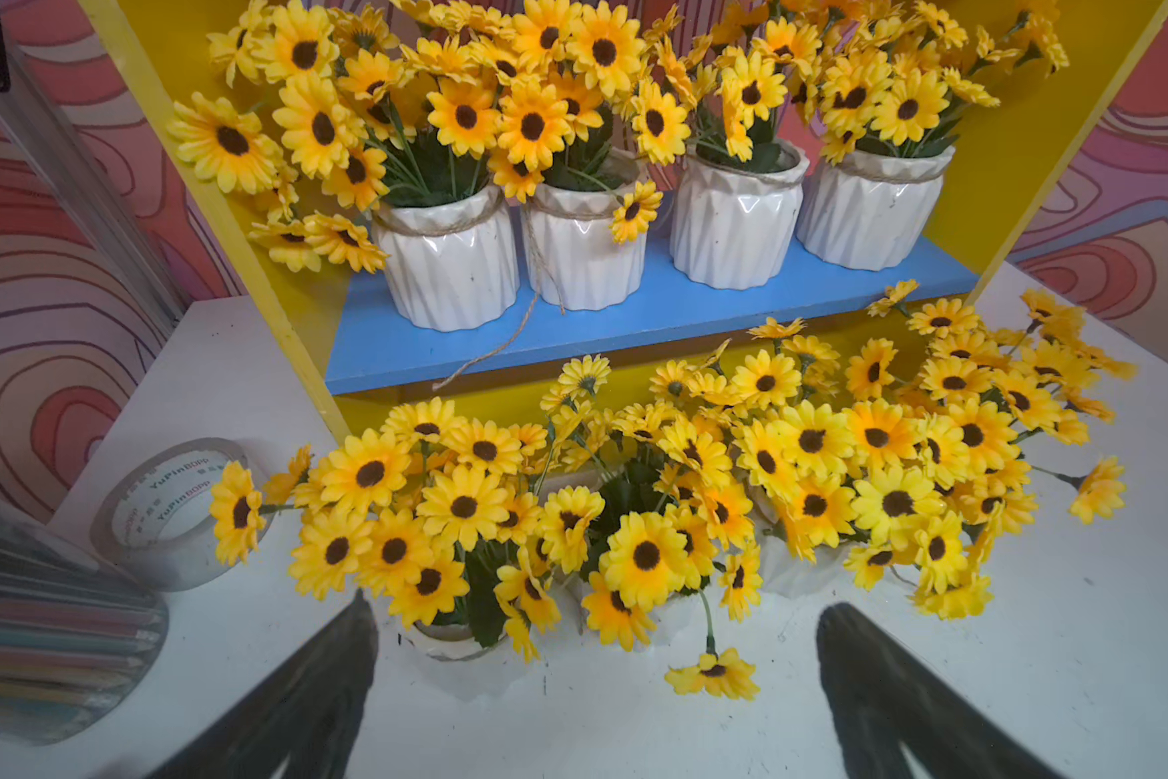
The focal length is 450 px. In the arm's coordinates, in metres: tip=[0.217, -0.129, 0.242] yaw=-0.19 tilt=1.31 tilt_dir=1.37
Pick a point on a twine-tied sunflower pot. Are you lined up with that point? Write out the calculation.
Twine-tied sunflower pot: at (873, 197)
Where the gripper would land, going straight down: below the picture
Gap right in the picture ≈ 0.204 m
Gap up in the picture ≈ 0.288 m
Picture right, in the arm's axes = (cos(yaw), sin(yaw)) = (cos(-0.19), sin(-0.19)) = (0.982, -0.189)
Picture up, in the arm's axes = (-sin(yaw), cos(yaw)) = (0.189, 0.982)
Move = gap right · picture right + gap up · picture up = 0.204 · (0.982, -0.189) + 0.288 · (0.189, 0.982) = (0.255, 0.244) m
New position = tip + move = (0.217, -0.129) + (0.255, 0.244) = (0.472, 0.115) m
Distance to move = √(0.255² + 0.244²) = 0.353 m
Lined up (within 0.02 m)? 0.353 ≥ 0.02, so no
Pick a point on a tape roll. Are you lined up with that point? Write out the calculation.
Tape roll: at (151, 525)
Where the gripper would land, going straight down: below the picture
Gap right in the picture ≈ -0.340 m
Gap up in the picture ≈ 0.151 m
Picture right, in the arm's axes = (cos(yaw), sin(yaw)) = (cos(-0.19), sin(-0.19)) = (0.982, -0.189)
Picture up, in the arm's axes = (-sin(yaw), cos(yaw)) = (0.189, 0.982)
Move = gap right · picture right + gap up · picture up = -0.340 · (0.982, -0.189) + 0.151 · (0.189, 0.982) = (-0.305, 0.213) m
New position = tip + move = (0.217, -0.129) + (-0.305, 0.213) = (-0.088, 0.084) m
Distance to move = √((-0.305)² + 0.213²) = 0.372 m
Lined up (within 0.02 m)? 0.372 ≥ 0.02, so no
